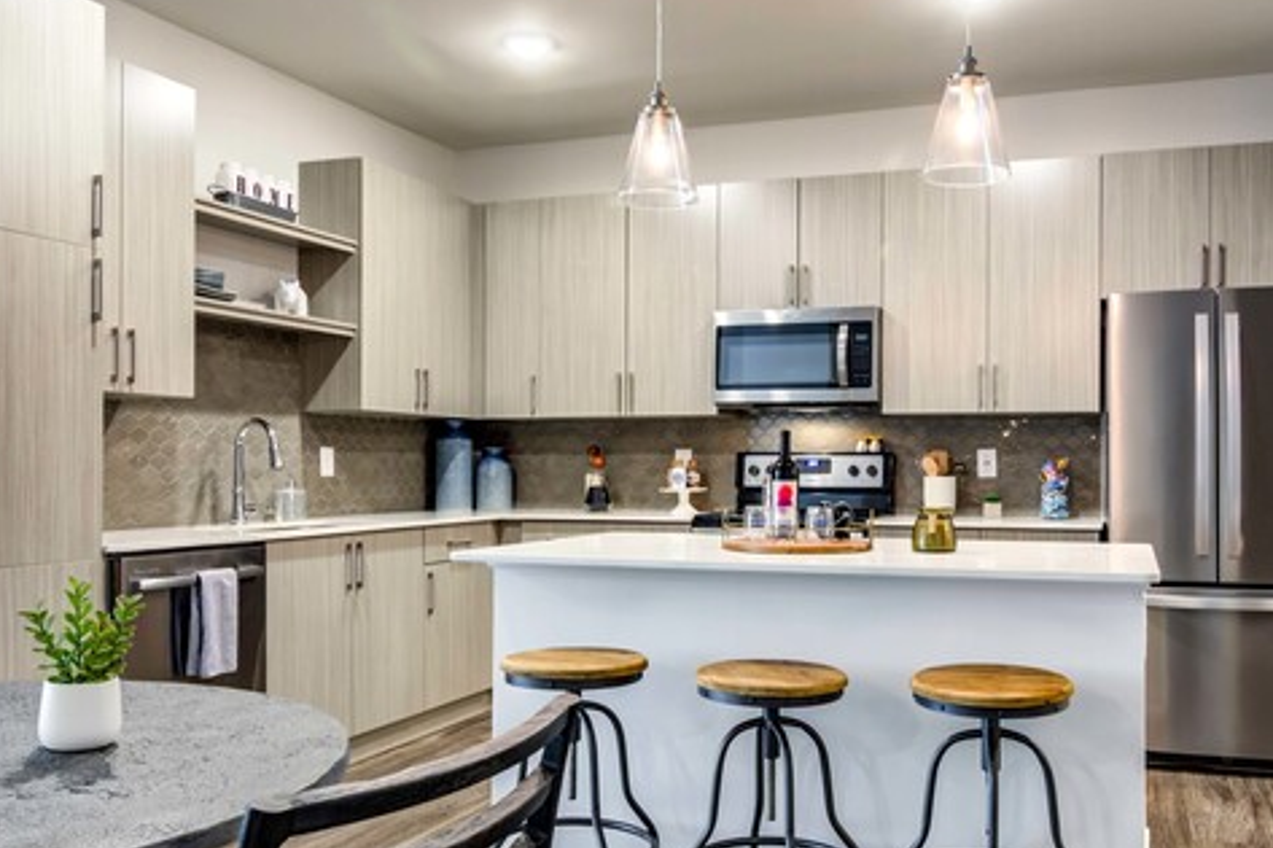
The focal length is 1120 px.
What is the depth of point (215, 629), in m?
3.457
